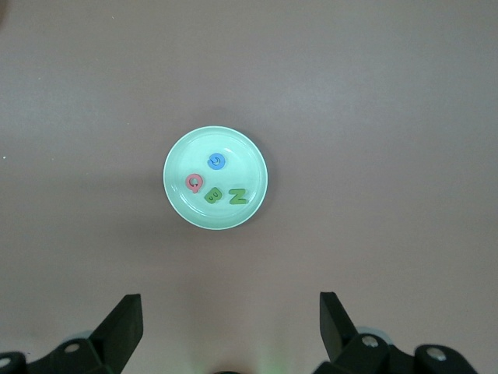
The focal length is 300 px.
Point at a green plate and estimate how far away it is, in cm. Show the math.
Position in the image: (215, 167)
Edges: (163, 178), (267, 178)
Size in pixels = 267 − 163 = 104 px
Real size ≈ 19.7 cm
Distance = focal length × real size ÷ size in pixels = 300 × 19.7 ÷ 104 = 56.8 cm
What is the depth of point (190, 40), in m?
0.551
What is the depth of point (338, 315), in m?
0.122
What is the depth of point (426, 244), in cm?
60.2
